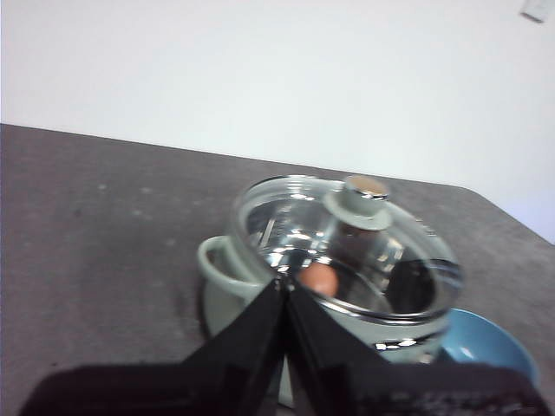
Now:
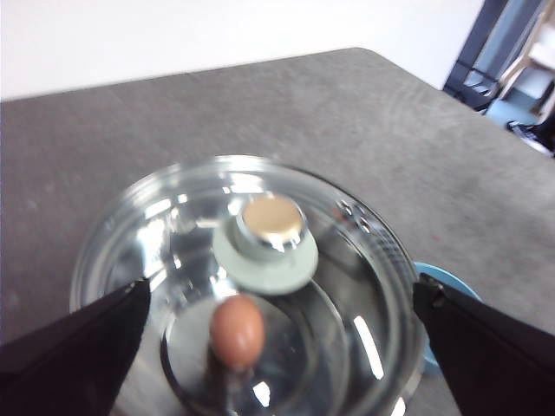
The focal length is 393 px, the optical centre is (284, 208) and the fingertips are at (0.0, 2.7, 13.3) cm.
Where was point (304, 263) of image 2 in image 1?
[380, 222]
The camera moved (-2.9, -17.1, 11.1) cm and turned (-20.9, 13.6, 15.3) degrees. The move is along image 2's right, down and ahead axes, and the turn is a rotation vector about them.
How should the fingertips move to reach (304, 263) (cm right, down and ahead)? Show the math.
In image 1: (380, 222)
Lens distortion: small
With the camera's turn undone = (380, 222) rotated by (20.9, -13.6, -15.3) degrees = (268, 62)
Shift in y = 62 − 263 = -201 px
Pixels from centre = 62 − 208 = -146 px
Depth = (focal length × move down − pixels from centre × move ahead) / shift = (393 × (-17.1) − (-146) × 11.1) / (-201) = (-6720.3 − (-1620.6)) / (-201) = -5099.7 / (-201) = 25.4 cm
Right of the camera = (x − centre x) × depth / focal length = (304 − 284) × 25.4 / 393 = 1.3 cm
Down from the camera = (y − centre y) × depth / focal length = (263 − 208) × 25.4 / 393 = 3.6 cm
From the fingertips = (right, down, depth) − fingertips = (1.3, 3.6, 25.4) − (0.0, 2.7, 13.3) = (1.3, 0.9, 12.1) cm
Between the fingers? no
